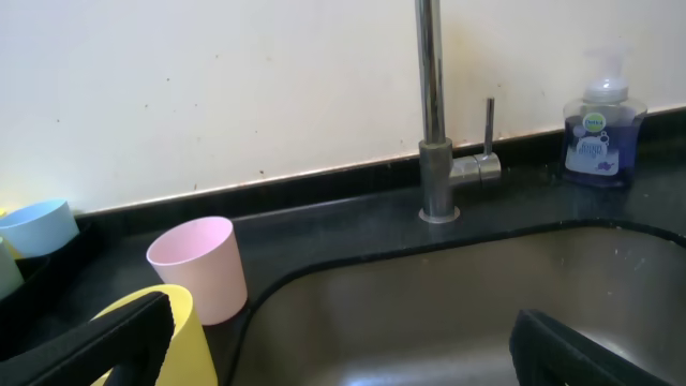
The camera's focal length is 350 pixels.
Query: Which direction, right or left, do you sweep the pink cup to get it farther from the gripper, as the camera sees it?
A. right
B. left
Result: B
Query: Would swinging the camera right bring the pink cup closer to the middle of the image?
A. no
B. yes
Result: A
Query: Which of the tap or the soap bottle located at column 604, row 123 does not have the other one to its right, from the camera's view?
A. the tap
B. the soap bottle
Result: B
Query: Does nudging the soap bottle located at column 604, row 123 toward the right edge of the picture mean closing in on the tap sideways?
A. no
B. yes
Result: A
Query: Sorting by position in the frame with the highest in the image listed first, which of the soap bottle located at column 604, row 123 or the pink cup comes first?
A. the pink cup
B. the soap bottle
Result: B
